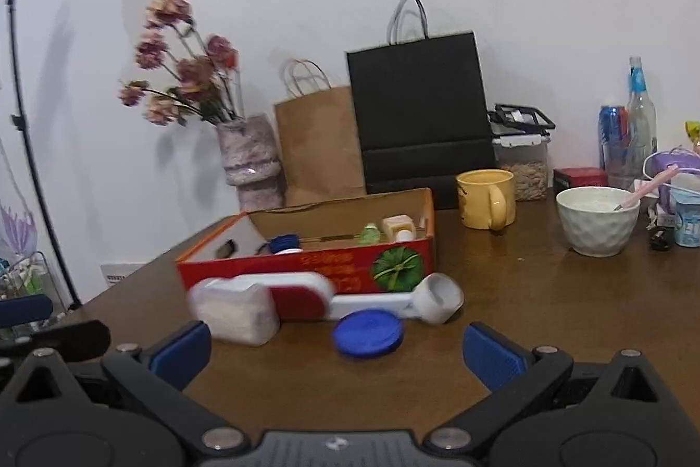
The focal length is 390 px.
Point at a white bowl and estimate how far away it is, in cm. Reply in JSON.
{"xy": [596, 230], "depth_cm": 39.2}
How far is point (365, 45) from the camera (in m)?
0.769
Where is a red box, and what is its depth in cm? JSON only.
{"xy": [327, 227], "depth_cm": 66.5}
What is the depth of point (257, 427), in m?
0.279
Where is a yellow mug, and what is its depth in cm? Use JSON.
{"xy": [486, 192], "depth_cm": 55.4}
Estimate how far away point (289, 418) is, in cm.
28.5
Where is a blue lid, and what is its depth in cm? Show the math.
Position in the image: (367, 333)
Edges: (333, 340), (401, 326)
Apparent size = √((401 - 333)² + (340 - 326)²) = 69 px
True size ≈ 6.6 cm
Depth = focal length × true size / apparent size = 390 × 6.6 / 69 = 37.3 cm
